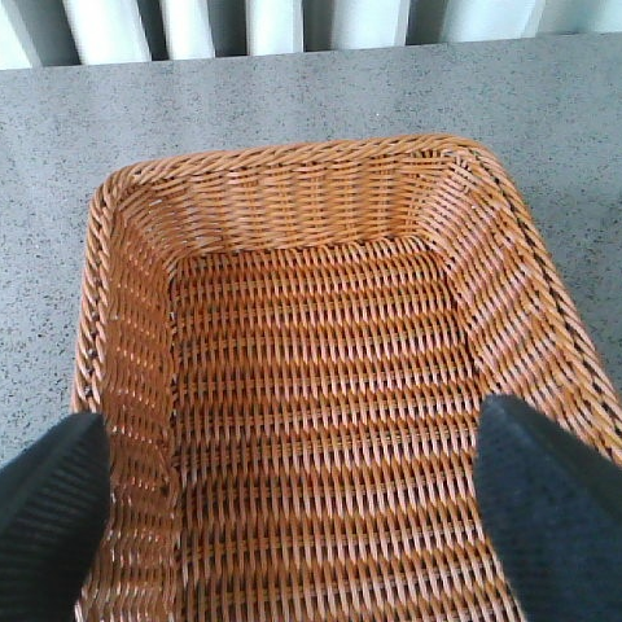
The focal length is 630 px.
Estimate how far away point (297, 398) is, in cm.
34.9
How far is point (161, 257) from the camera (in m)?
0.395
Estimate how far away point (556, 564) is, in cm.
8.4
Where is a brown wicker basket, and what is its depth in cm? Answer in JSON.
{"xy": [127, 209], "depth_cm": 37.4}
